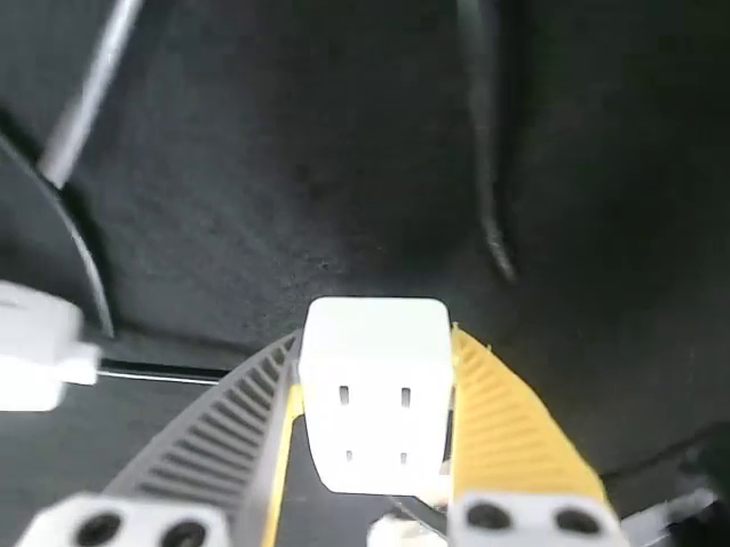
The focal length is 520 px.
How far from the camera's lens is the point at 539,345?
173 millimetres

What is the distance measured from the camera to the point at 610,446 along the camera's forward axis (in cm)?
21.0

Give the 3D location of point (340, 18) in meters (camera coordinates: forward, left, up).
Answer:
(0.109, 0.005, 0.053)

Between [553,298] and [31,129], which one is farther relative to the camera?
[553,298]

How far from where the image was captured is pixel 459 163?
131mm

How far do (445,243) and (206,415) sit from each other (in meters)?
0.081

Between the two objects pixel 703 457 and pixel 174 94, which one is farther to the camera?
pixel 703 457

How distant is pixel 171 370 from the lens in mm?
166

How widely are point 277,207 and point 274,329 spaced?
0.141ft

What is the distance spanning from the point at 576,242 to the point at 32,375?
0.495 feet

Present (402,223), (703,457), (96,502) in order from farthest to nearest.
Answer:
1. (703,457)
2. (402,223)
3. (96,502)

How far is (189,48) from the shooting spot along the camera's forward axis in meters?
0.110

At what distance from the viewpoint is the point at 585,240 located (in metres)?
0.149

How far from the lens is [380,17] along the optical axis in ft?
0.359

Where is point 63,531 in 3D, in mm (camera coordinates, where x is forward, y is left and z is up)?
(67, 39, -34)

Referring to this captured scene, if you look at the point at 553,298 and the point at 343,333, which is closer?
the point at 343,333

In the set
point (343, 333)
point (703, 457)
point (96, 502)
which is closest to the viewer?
point (96, 502)

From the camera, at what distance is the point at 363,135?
0.411ft

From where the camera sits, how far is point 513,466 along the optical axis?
86 mm

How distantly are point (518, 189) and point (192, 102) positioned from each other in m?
0.084

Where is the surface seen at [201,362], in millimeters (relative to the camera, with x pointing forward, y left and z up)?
(167, 53, -29)

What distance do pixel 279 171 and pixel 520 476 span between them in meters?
0.087
